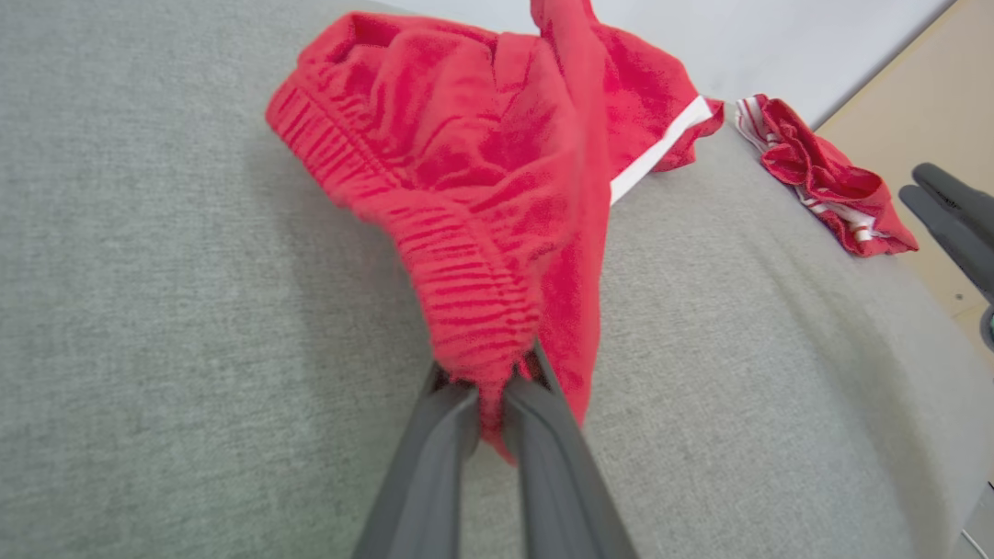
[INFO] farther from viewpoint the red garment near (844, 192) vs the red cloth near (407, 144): red garment
